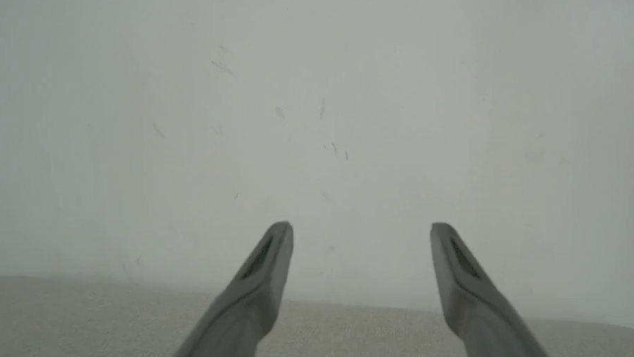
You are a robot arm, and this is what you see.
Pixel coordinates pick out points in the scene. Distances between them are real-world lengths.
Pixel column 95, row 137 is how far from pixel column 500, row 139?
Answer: roughly 61.6 centimeters
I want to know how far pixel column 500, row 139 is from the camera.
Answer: It's about 43.1 centimeters away.
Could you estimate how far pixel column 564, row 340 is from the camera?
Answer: The camera is 35.0 centimeters from pixel column 564, row 340.
